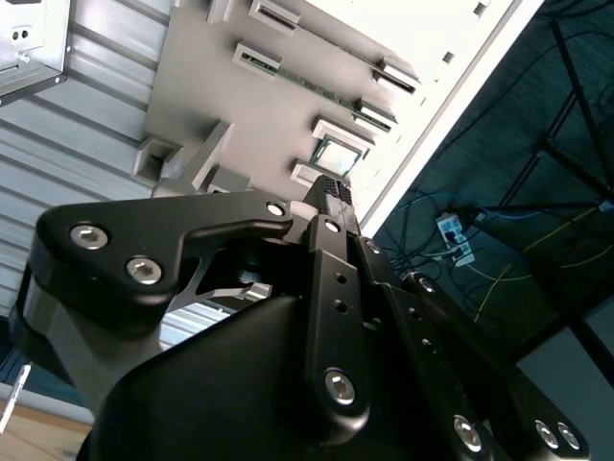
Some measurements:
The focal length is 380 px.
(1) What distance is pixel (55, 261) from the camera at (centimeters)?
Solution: 6.7cm
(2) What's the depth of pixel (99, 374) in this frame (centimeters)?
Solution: 6.4cm
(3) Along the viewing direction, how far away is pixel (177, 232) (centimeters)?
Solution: 8.6cm
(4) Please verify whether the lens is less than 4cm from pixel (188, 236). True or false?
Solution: false
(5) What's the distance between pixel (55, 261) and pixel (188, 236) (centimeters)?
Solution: 2.7cm
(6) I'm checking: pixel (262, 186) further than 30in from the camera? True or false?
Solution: false
